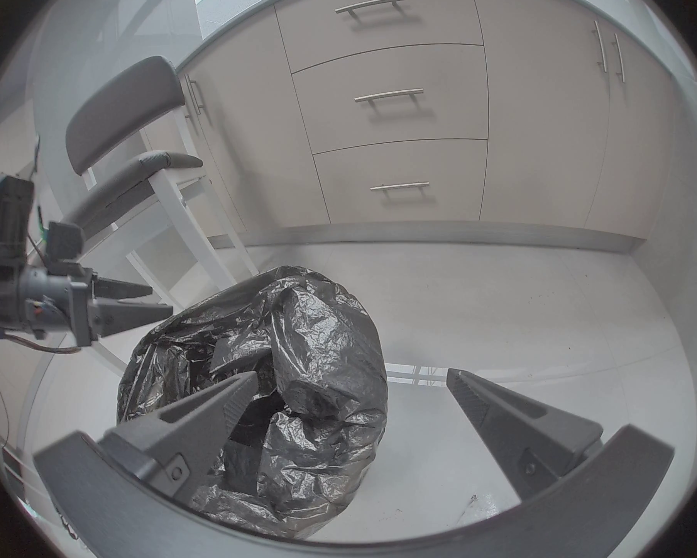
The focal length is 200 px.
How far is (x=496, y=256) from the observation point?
1.752 ft

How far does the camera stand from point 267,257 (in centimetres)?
78.8

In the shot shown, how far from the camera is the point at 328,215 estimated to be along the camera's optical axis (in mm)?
619

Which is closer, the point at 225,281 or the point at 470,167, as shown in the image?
the point at 225,281

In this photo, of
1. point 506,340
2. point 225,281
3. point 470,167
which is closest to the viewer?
point 225,281

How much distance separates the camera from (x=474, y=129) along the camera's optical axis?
34.2 cm

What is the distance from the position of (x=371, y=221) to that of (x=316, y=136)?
28.8 cm

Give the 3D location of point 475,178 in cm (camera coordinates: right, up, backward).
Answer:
(32.2, 25.1, -42.1)

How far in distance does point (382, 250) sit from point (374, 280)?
0.476ft

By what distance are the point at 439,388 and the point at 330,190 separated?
1.841 ft

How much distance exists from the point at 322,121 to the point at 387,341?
1.818ft

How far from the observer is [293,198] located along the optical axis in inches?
23.78

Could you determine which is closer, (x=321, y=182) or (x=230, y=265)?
(x=321, y=182)

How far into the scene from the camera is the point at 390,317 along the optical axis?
1.532 feet

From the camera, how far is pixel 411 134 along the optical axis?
397 millimetres

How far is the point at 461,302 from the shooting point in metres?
0.451

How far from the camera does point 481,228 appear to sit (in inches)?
21.97

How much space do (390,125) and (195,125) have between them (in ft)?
2.123

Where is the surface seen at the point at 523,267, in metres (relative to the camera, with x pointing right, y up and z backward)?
(0.520, 0.030, -0.478)

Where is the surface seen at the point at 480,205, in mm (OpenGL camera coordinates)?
(359, 196, -463)

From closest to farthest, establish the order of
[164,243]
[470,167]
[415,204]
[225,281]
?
[225,281], [470,167], [415,204], [164,243]

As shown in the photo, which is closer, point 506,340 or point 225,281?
point 225,281

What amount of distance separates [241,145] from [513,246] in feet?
3.101
